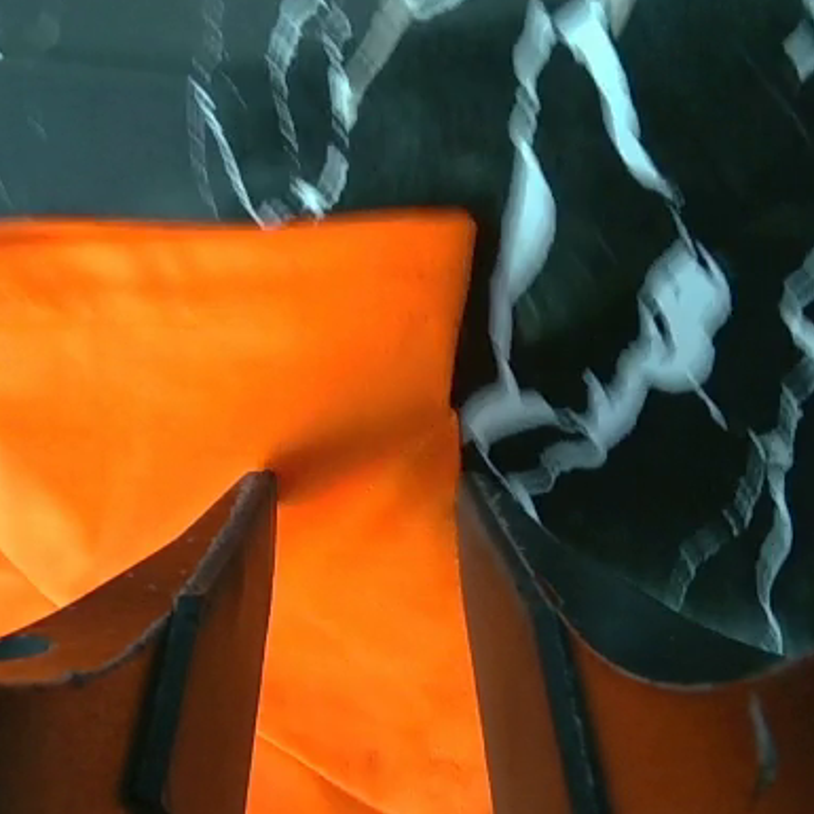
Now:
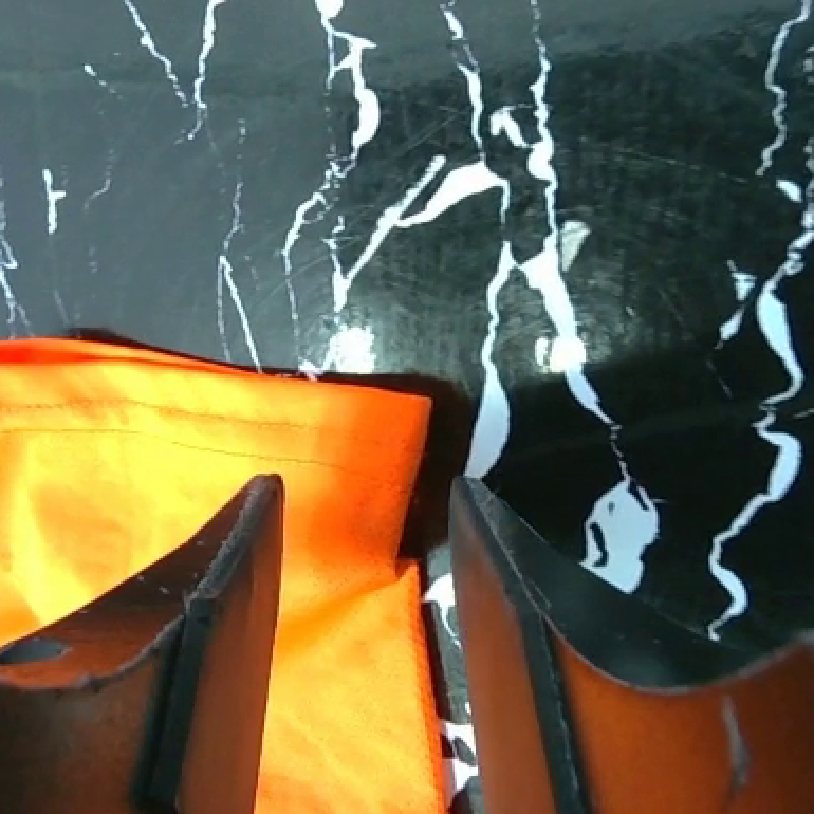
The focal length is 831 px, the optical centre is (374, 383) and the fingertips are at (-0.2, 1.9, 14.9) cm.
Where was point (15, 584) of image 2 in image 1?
out of view
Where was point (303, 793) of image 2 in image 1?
[325, 694]
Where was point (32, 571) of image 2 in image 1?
out of view
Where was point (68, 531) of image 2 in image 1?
[30, 444]
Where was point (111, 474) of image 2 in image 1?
[81, 372]
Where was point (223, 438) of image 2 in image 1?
[220, 309]
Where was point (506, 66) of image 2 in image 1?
out of view
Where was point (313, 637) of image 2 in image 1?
[332, 517]
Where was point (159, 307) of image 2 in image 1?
[125, 163]
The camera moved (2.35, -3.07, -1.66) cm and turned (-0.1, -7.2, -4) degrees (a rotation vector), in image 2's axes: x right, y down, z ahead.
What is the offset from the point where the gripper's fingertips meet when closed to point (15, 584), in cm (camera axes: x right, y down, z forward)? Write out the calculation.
In image 1: out of view, so can't triangulate
Estimated depth ~ 23.4 cm
Right of the camera = (x - centre x) * depth / focal length = (15 - 374) * 23.4 / 831 = -10.1 cm
Down from the camera = (y - centre y) * depth / focal length = (584 - 383) * 23.4 / 831 = 5.7 cm
Offset = (right, down, depth) - fingertips = (-10.1, 5.7, 23.4) - (-0.2, 1.9, 14.9) = (-9.9, 3.8, 8.5) cm
Between the fingers? no
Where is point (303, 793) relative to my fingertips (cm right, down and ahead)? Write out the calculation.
In image 1: (325, 694)
Lens distortion: small
With the camera's turn undone = (325, 694) rotated by (0.1, 7.2, 4) degrees = (408, 691)
Disparity in x = 408 - 303 = 105 px
Pixels from centre = 408 - 374 = 34 px
Depth = (focal length * move right - pixels from centre * move ahead) / disparity = (831 * 2.35 - 34 * (-1.66)) / 105 = (1952.85 - (-56.44)) / 105 = 2009.29 / 105 = 19.1 cm
Right of the camera = (x - centre x) * depth / focal length = (303 - 374) * 19.1 / 831 = -1.6 cm
Down from the camera = (y - centre y) * depth / focal length = (793 - 383) * 19.1 / 831 = 9.4 cm
Offset = (right, down, depth) - fingertips = (-1.6, 9.4, 19.1) - (-0.2, 1.9, 14.9) = (-1.4, 7.5, 4.2) cm
Between the fingers? no
